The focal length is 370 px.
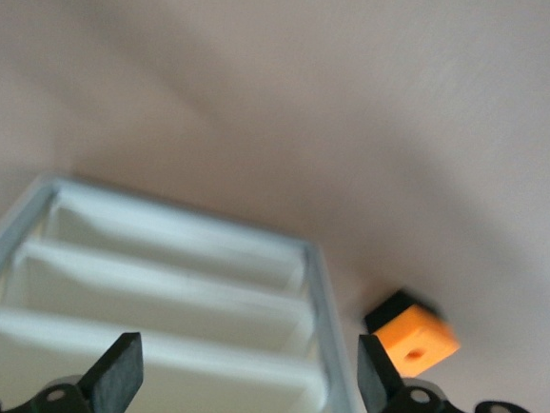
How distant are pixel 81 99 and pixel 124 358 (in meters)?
0.260

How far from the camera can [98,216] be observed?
0.353m

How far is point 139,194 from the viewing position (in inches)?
14.66

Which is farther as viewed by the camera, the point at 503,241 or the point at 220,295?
the point at 503,241

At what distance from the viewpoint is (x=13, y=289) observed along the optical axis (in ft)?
0.920

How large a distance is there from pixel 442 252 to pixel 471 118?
16.6 centimetres

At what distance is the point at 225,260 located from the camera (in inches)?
15.54

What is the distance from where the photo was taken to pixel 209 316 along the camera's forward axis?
1.128 ft

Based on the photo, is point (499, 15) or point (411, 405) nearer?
point (411, 405)

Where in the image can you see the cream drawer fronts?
(176,269)

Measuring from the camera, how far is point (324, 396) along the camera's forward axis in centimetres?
28.5

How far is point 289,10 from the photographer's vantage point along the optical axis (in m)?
0.280

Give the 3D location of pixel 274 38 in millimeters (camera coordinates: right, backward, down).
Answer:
(0, -292, -132)

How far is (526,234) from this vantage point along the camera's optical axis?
417 millimetres

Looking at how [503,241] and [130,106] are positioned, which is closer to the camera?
[130,106]

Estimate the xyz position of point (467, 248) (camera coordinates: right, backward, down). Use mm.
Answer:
(225, -428, 50)

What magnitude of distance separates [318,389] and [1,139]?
1.163 feet

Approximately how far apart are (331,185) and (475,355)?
39.8 centimetres
